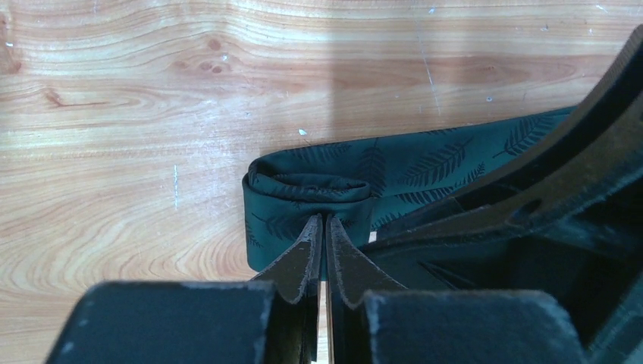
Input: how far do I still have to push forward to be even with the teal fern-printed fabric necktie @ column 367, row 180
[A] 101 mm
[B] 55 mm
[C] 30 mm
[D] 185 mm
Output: [C]
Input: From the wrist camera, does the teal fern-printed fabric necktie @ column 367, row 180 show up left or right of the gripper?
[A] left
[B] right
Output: [B]
